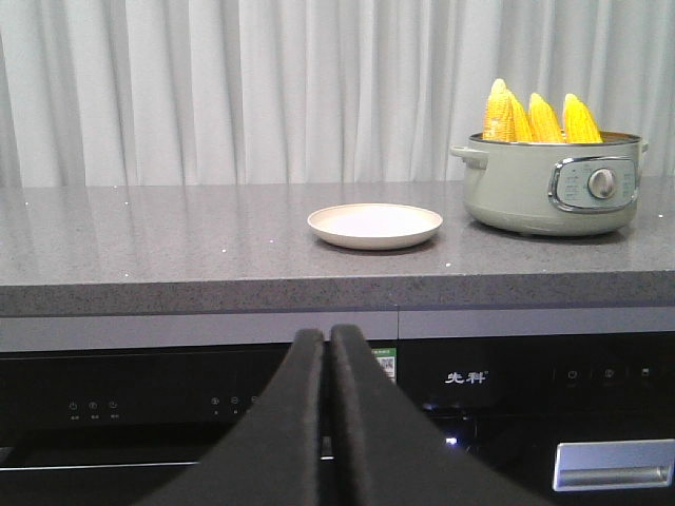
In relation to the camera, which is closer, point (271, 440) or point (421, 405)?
point (271, 440)

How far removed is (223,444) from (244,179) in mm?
1183

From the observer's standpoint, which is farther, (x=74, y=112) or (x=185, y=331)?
(x=74, y=112)

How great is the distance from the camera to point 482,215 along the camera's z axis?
0.776 m

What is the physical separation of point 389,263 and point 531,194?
22.2cm

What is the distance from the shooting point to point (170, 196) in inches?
42.92

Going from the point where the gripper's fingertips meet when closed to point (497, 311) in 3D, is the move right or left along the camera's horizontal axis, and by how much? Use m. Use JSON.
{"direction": "right", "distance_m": 0.208}

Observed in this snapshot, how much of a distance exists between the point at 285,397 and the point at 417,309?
1.861 ft

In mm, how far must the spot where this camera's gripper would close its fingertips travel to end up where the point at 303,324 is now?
525

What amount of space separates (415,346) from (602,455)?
304 mm

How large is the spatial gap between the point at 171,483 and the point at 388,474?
26 millimetres

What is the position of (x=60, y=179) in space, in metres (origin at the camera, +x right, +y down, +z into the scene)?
(-0.621, -0.118, 1.234)

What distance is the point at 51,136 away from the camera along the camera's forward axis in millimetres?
1209

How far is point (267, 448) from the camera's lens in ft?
0.233

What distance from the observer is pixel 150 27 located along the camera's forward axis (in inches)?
44.69

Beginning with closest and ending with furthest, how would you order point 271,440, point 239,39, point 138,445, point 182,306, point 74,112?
point 271,440
point 182,306
point 138,445
point 239,39
point 74,112

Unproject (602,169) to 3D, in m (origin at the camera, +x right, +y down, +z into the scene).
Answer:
(0.357, -0.079, 0.681)

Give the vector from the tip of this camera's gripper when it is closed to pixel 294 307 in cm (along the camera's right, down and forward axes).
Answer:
(-3.8, 6.2, 50.6)

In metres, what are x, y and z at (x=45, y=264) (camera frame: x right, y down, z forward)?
(-0.363, 0.044, 0.683)

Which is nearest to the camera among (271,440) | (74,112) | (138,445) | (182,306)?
(271,440)

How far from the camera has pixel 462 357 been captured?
65.9cm

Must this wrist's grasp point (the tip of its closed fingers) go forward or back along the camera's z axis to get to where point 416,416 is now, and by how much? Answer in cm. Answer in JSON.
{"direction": "back", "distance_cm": 4.0}

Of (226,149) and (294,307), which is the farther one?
(226,149)

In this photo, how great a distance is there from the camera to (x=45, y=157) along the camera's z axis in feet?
3.988

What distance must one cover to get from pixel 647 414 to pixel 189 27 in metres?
1.082

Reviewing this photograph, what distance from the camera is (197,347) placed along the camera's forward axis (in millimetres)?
642

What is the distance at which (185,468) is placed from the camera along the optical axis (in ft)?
2.144
